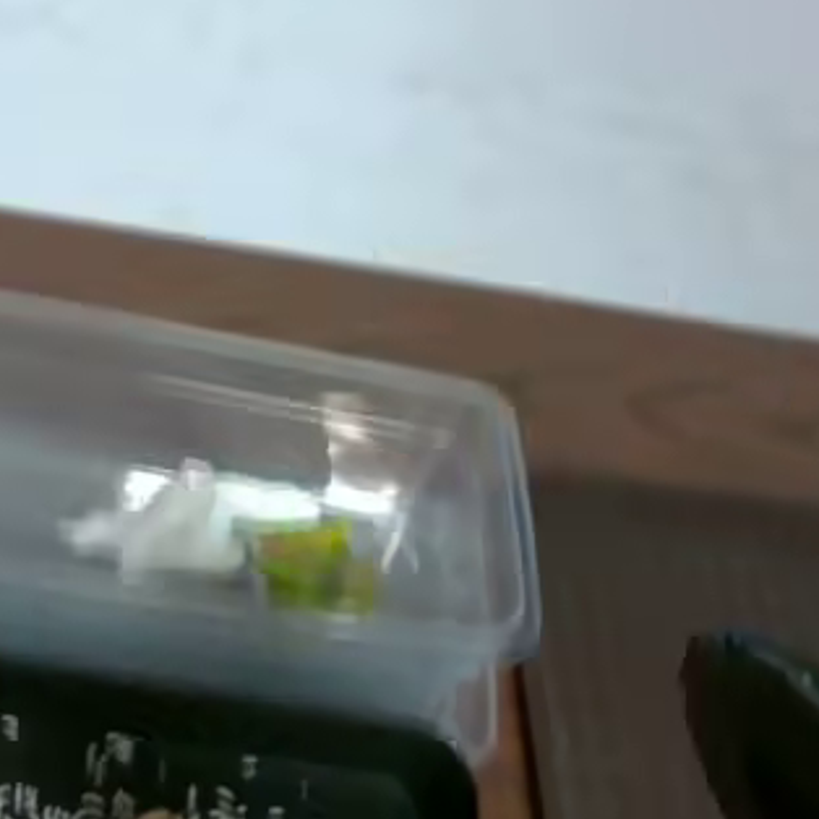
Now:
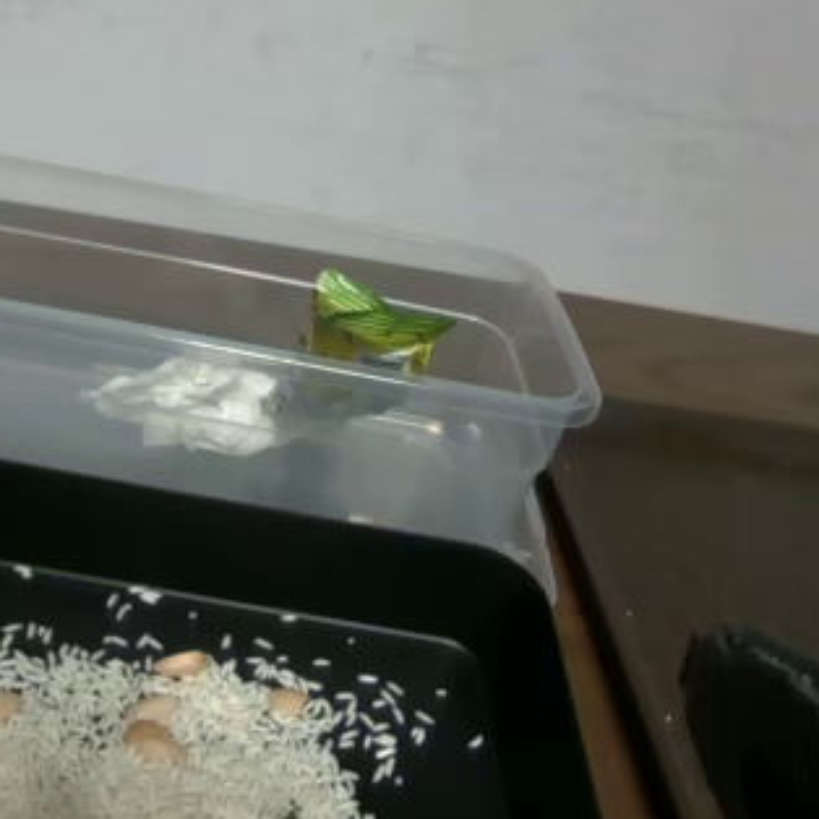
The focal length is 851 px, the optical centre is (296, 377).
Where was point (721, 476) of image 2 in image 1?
[683, 553]
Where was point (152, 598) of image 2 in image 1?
[126, 747]
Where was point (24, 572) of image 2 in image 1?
[11, 721]
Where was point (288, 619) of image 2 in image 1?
[248, 761]
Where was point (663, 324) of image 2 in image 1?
[659, 340]
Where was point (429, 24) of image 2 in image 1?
[430, 43]
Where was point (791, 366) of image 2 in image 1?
[782, 392]
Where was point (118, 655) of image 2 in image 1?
[95, 816]
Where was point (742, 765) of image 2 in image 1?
on the gripper
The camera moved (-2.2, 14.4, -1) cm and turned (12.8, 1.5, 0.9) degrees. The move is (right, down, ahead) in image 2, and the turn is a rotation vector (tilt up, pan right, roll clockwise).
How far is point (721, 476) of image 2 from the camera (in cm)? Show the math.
Same point in image 1: (683, 553)
Lens distortion: small
With the camera's turn undone = (683, 553) rotated by (-12.8, -1.5, -0.9) degrees = (688, 754)
Parallax in y = 754 − 476 = 278 px
Pixels from centre = 754 − 377 = 377 px
Depth = (focal length × move down − pixels from centre × move ahead) ÷ parallax = (851 × 14.4 − 377 × (-1)) ÷ 278 = (12254.4 − (-377)) ÷ 278 = 12631.4 ÷ 278 = 45.4 cm
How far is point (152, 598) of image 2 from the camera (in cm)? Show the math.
Same point in image 1: (126, 747)
Lens distortion: small
With the camera's turn undone = (126, 747) rotated by (-12.8, -1.5, -0.9) degrees = (86, 1009)
Parallax in y = 1009 − 598 = 411 px
Pixels from centre = 1009 − 377 = 632 px
Depth = (focal length × move down − pixels from centre × move ahead) ÷ parallax = (851 × 14.4 − 632 × (-1)) ÷ 411 = (12254.4 − (-632)) ÷ 411 = 12886.4 ÷ 411 = 31.4 cm
